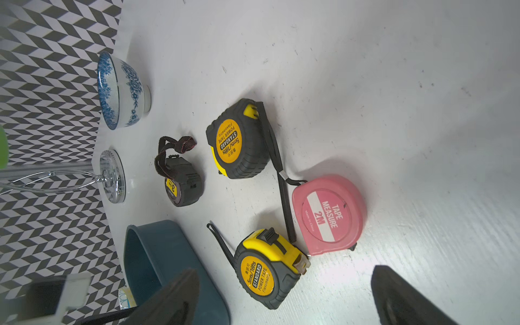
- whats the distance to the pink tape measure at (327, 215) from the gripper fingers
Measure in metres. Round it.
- roughly 0.07 m
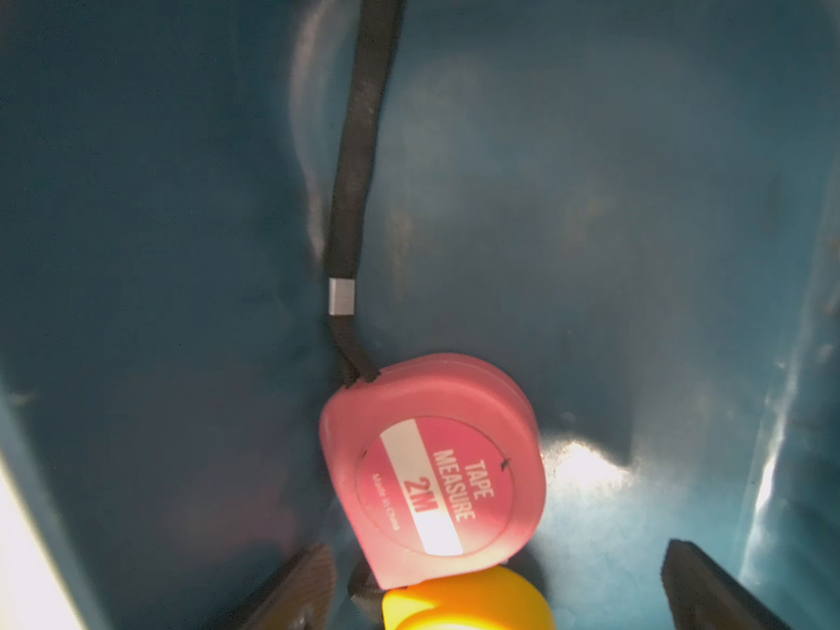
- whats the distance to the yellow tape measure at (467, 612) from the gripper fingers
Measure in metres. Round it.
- roughly 0.04 m
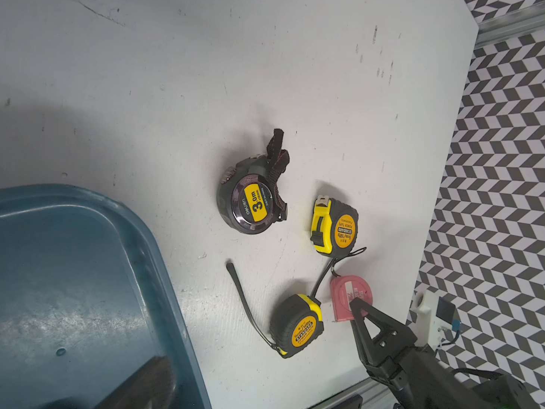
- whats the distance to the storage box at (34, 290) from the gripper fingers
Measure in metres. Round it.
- roughly 0.20 m
